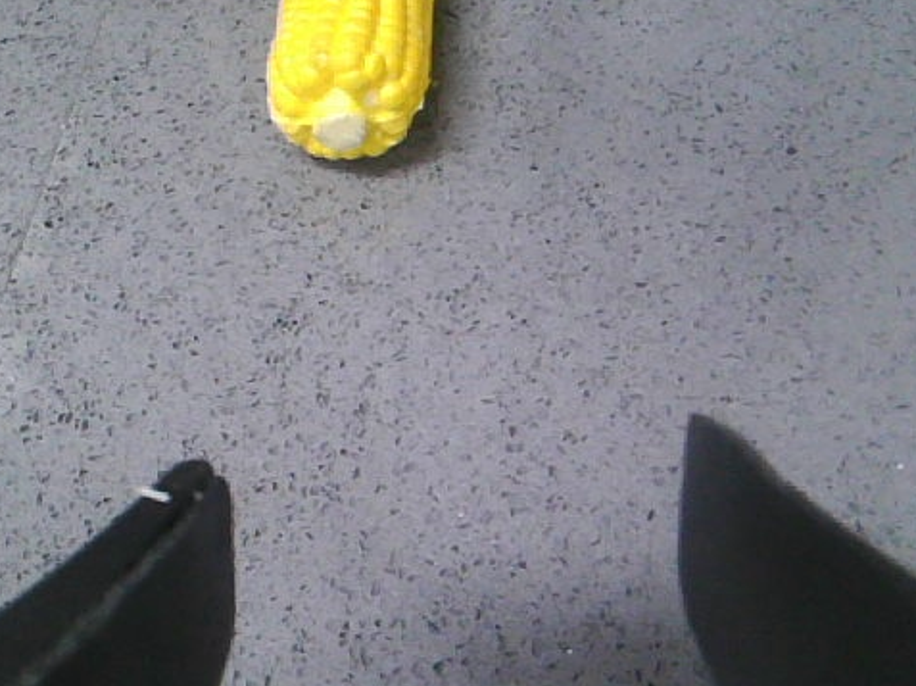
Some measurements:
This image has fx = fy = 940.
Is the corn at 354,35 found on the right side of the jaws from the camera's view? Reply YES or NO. NO
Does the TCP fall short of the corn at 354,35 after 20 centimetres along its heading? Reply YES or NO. NO
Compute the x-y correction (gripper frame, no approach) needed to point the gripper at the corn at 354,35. 2.9 centimetres to the left and 3.8 centimetres up
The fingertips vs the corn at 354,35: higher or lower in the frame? lower
